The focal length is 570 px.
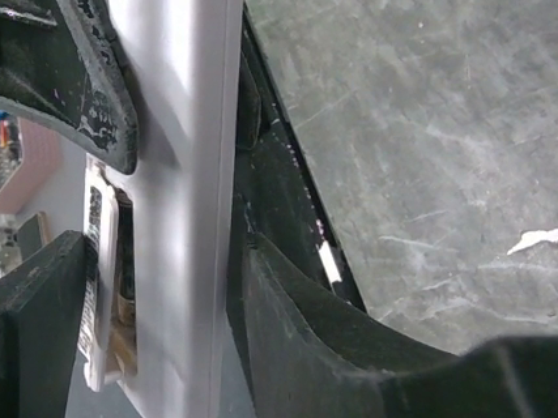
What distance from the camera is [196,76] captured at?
0.354ft

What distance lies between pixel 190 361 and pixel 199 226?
3.7cm

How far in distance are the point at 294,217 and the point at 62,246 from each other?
32.3 centimetres

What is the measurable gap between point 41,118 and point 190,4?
0.168 ft

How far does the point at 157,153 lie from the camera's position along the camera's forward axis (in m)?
0.116

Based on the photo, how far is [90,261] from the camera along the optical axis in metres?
0.137

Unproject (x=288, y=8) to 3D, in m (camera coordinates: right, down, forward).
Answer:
(0.007, -0.161, 0.452)

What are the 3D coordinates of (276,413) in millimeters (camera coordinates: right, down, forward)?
(-1, 34, 97)

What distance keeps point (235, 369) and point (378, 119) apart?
0.230m

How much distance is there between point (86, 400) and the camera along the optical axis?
633mm

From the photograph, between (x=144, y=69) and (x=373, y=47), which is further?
(x=373, y=47)

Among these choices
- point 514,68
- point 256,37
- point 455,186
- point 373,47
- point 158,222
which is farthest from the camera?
point 256,37

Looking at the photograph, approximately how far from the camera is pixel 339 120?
0.417m

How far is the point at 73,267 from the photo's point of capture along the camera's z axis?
0.123 metres

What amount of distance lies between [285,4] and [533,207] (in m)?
0.243

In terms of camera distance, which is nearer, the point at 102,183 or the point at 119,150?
the point at 119,150

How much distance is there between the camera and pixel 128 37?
10.7cm

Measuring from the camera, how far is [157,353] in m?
0.141

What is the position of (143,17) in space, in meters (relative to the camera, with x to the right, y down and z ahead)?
(-0.026, -0.037, 0.105)

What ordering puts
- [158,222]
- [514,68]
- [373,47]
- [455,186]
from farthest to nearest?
1. [373,47]
2. [455,186]
3. [514,68]
4. [158,222]

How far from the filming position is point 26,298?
0.091m

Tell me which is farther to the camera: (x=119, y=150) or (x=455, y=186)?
(x=455, y=186)

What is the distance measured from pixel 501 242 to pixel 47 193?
22.65 inches
